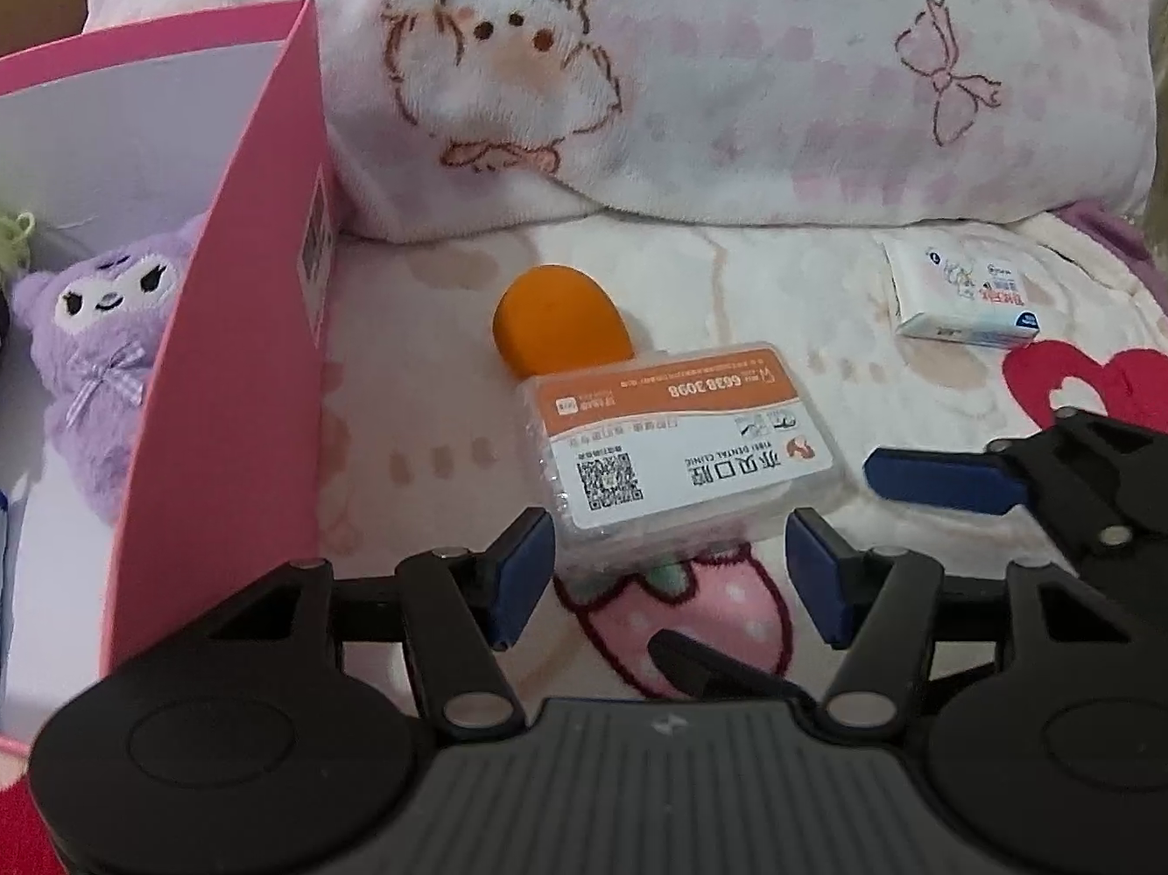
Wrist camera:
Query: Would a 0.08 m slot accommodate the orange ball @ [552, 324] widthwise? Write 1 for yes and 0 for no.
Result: 1
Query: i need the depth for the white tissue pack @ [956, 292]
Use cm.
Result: The depth is 27.7 cm.
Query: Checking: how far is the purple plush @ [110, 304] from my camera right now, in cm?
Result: I'd estimate 15.3 cm.
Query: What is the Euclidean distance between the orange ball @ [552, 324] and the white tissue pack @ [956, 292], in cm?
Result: About 18.5 cm.
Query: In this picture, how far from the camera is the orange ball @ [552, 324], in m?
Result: That's 0.200 m.
